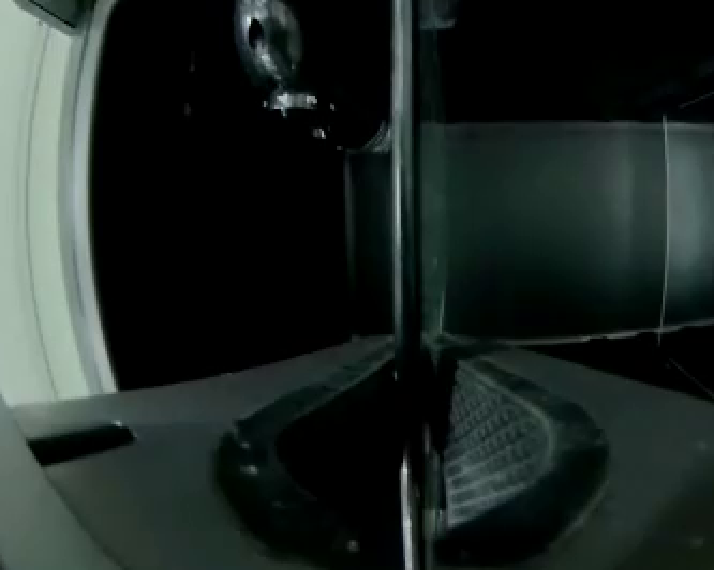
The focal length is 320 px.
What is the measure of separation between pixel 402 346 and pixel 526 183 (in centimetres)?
30.0

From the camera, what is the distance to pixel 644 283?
309 millimetres

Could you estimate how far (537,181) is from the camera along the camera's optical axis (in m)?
0.310

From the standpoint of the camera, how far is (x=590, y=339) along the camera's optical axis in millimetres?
352

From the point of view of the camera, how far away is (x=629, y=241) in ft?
0.980

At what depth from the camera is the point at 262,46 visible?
4.79 inches

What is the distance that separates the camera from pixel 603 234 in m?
0.306

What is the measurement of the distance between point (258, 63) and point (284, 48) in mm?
15

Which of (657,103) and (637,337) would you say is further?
(637,337)

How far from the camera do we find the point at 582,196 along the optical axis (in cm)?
30.0

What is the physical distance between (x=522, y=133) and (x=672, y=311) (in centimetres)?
30.7

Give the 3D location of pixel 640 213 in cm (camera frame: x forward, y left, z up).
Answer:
(28.4, -32.6, 6.2)

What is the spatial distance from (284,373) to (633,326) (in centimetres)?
43.3

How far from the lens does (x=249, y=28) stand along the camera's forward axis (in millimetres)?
116

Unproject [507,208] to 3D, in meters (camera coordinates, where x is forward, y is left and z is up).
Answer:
(0.331, -0.168, 0.080)

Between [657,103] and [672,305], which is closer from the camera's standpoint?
[657,103]

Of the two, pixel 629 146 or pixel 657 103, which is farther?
pixel 629 146
